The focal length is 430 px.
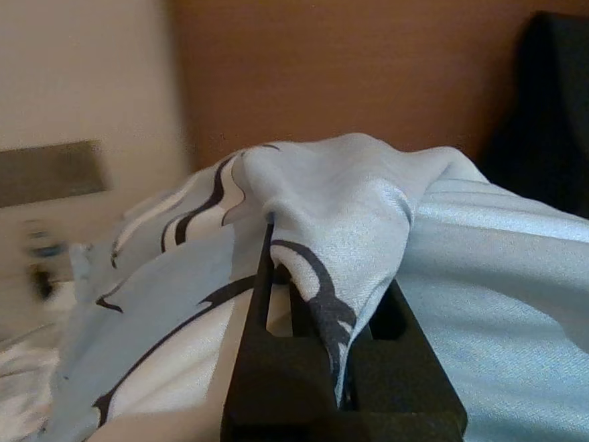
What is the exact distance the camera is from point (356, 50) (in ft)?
1.938

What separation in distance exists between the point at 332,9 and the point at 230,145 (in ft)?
0.761

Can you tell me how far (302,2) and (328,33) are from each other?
2.06 inches

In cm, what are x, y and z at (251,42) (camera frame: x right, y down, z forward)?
(-5.7, -23.2, 56.3)

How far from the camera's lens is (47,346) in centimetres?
64.6

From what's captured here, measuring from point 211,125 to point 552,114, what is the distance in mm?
479

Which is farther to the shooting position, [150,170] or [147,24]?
[150,170]

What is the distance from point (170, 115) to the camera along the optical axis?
2.163ft

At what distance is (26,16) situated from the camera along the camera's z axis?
1.757 feet

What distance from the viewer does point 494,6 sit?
1.934 ft

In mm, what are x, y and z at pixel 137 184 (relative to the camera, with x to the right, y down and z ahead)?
(-266, -61, 719)

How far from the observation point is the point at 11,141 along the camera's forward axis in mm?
627

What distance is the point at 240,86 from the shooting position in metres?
0.595

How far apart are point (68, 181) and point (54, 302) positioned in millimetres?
205

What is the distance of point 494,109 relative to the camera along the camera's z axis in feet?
2.254
